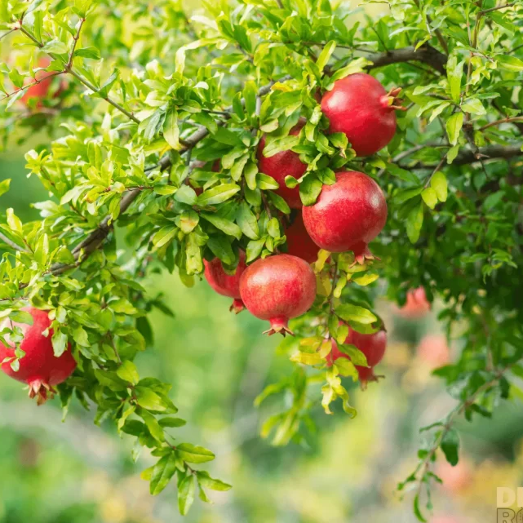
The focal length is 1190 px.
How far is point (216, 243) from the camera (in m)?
1.247
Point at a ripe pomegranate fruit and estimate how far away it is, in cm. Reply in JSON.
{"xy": [37, 358], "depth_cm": 124.3}
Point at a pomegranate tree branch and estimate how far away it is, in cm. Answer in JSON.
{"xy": [132, 193], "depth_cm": 123.7}
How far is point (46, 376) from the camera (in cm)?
125.9
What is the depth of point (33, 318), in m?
1.243
